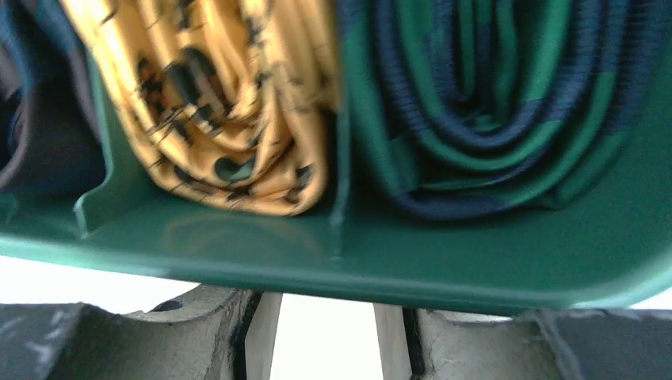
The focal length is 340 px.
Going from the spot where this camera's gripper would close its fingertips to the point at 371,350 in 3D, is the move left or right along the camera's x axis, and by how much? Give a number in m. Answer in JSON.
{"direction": "right", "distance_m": 0.022}

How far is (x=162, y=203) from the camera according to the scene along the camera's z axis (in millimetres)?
105

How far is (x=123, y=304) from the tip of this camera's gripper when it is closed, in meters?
0.13

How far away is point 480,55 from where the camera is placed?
8.7 centimetres

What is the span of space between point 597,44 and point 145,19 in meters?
0.11

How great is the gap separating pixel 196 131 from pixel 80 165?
0.136ft

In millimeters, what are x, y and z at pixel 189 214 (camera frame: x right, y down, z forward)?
(-43, 7, 100)

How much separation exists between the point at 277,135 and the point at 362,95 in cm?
2.4

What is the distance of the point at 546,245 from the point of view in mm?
83

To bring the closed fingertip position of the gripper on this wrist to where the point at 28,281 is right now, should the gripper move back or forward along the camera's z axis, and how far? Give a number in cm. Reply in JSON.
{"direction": "forward", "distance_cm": 4.7}

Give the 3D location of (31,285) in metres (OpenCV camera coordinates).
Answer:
(-0.177, 0.054, 0.196)

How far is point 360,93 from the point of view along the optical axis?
8.2 centimetres

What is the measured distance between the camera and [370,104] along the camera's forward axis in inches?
3.27

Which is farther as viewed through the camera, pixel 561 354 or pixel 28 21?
pixel 28 21

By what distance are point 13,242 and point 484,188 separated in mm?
127

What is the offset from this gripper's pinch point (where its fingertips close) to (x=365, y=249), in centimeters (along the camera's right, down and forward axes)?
(1.1, -0.6, -6.3)

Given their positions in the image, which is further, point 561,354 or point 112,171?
point 112,171

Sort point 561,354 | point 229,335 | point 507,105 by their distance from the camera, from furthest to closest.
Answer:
point 507,105 → point 229,335 → point 561,354

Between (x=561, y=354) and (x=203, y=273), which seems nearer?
(x=561, y=354)

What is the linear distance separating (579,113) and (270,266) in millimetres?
88

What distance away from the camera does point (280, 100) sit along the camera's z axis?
3.36 inches

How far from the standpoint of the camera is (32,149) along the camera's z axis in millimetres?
95

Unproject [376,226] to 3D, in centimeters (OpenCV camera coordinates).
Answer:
(1.1, 0.9, 9.4)

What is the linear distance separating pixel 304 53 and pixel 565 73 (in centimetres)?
6.5

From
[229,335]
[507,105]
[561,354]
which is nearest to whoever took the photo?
[561,354]

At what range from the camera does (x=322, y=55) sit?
8.4cm

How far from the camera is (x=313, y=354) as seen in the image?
180 millimetres
